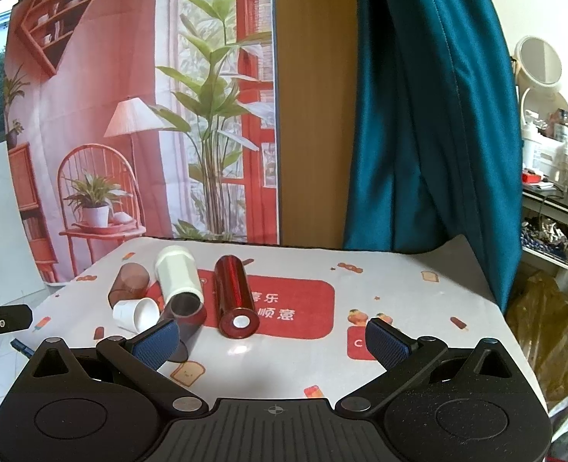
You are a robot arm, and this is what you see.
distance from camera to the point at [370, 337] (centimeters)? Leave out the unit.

12.3

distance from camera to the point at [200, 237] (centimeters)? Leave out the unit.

99.3

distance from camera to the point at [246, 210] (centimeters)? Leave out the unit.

95.1

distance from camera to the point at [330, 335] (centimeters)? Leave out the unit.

43.5

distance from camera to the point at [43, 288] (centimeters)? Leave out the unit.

110.0

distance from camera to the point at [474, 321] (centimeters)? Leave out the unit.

43.0

